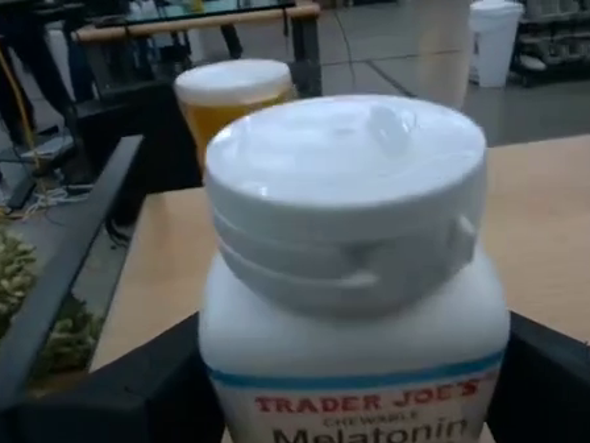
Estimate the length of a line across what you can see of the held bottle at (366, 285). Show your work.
Real span ≈ 5.1 cm
Opposite edges: (206, 285), (499, 285)
Span in the image = 499 − 206 = 293 px
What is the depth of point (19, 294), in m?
0.171
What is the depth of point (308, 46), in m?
2.348
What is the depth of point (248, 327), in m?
0.067
